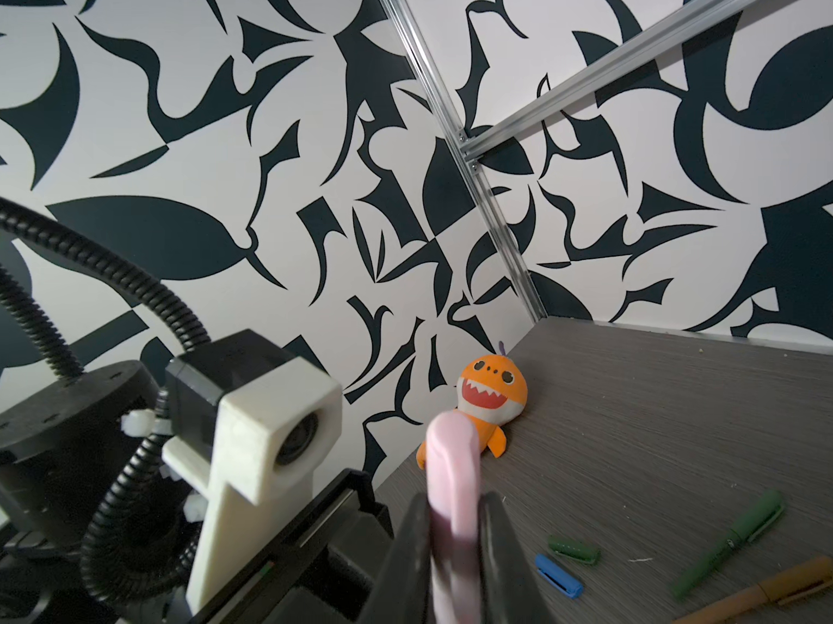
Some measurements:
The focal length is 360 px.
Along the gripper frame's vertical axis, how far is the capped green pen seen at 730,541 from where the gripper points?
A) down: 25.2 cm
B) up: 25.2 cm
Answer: A)
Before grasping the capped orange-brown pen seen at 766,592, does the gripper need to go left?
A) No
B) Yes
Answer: A)
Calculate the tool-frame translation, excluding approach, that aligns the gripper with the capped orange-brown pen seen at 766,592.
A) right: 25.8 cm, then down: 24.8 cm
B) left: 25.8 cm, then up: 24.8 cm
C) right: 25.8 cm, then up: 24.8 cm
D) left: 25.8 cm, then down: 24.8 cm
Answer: A)
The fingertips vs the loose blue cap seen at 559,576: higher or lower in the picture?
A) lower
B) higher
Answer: B)
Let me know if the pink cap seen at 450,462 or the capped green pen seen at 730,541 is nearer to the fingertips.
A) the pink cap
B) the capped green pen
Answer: A)
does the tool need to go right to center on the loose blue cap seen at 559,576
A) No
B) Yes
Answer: B)
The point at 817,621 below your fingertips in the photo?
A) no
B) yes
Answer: B)
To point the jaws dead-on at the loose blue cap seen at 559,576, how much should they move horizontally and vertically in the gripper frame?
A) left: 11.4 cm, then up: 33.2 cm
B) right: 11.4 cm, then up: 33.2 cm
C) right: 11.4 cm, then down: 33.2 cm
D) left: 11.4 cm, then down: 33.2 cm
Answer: C)
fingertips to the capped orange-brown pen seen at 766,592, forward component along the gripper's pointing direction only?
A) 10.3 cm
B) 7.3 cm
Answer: A)
